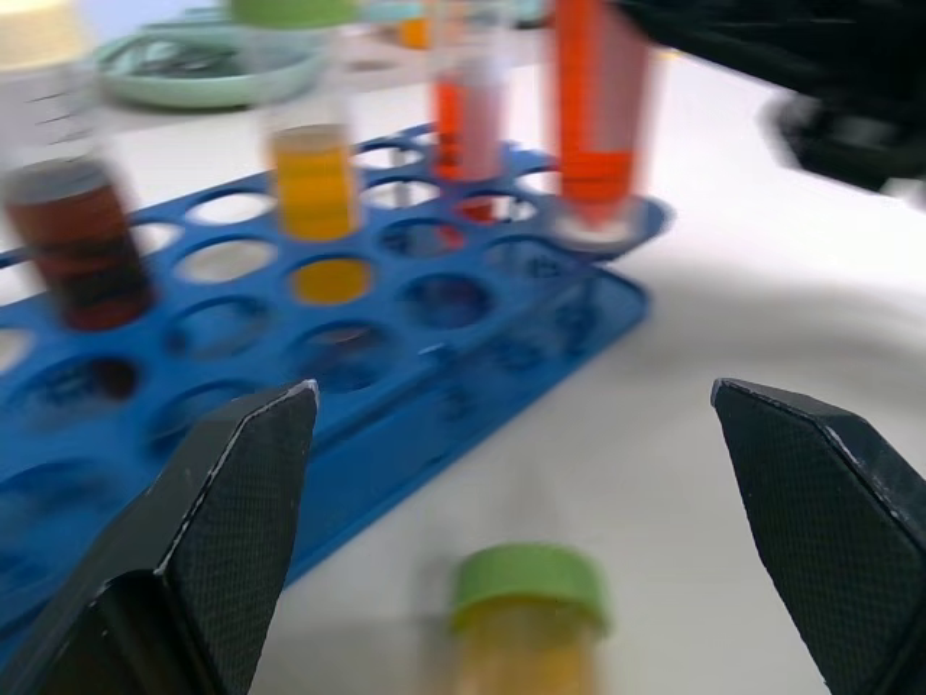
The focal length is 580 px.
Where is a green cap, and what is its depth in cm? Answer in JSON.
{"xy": [512, 571], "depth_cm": 11.5}
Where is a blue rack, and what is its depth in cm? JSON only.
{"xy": [465, 332], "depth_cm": 15.1}
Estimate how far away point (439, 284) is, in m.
0.176
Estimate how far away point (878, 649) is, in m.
0.062
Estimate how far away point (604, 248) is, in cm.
18.9
